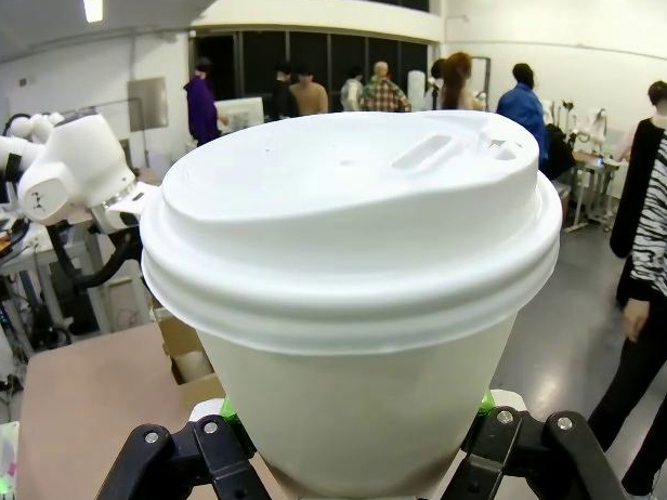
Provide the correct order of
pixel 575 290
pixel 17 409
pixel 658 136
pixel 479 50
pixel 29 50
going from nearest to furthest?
pixel 17 409 → pixel 658 136 → pixel 575 290 → pixel 29 50 → pixel 479 50

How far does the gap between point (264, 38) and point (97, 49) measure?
8.859ft

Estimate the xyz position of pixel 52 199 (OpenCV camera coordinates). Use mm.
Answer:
(-392, -74, 449)

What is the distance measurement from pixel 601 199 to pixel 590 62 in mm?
1868

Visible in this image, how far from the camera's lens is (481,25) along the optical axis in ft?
18.133

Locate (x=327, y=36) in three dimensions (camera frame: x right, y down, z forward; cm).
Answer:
(-10.5, -369.8, 611.8)

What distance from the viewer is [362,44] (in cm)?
642.2

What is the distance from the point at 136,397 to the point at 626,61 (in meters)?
5.658

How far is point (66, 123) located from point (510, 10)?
6.520 metres

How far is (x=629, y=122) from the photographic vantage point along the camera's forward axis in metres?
3.740

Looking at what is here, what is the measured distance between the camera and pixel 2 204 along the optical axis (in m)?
2.143

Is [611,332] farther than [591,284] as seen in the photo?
No

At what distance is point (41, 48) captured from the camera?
420.3cm

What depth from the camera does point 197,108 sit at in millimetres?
3848

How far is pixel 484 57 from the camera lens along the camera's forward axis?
18.647 feet

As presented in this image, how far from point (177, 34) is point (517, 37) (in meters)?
5.288

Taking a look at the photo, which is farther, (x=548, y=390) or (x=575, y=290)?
(x=575, y=290)

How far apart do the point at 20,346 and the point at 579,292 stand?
12.768 ft

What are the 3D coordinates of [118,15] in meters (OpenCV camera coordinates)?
(-2.845, -3.141, 4.011)

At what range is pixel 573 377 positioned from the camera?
186.2cm

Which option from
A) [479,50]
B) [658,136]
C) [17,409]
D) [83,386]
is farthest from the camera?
[479,50]

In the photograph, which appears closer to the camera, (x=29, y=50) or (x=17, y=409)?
(x=17, y=409)

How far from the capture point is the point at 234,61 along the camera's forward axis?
225.13 inches
